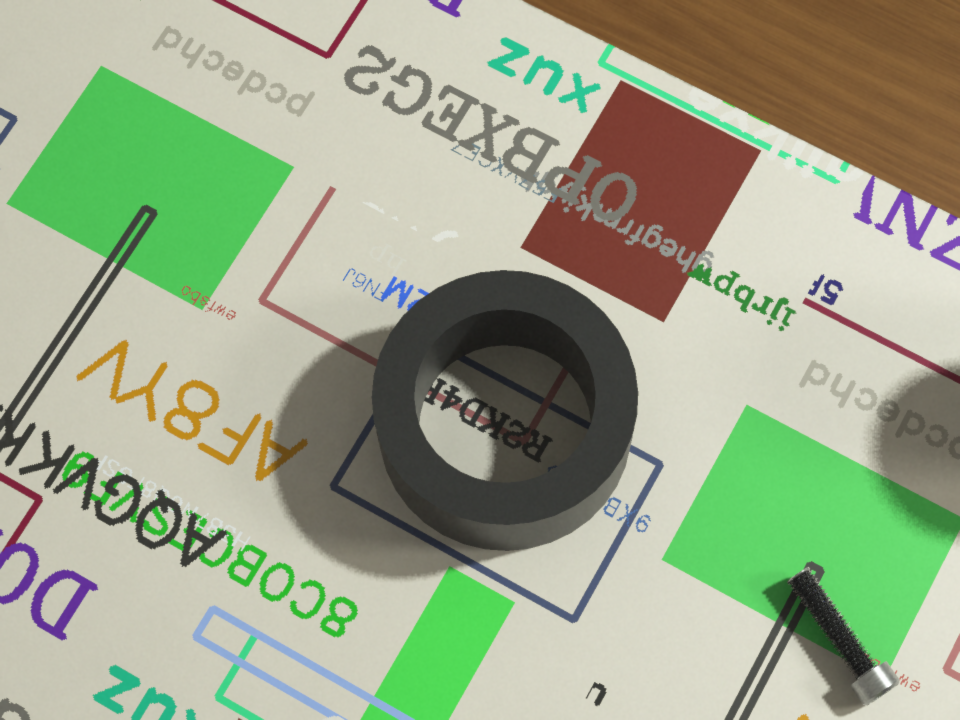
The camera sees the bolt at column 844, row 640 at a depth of 0.85 metres.
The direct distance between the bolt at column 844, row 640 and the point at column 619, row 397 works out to 0.14 metres.
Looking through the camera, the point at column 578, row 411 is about 0.89 metres away.
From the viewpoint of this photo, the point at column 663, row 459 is 0.89 metres away.
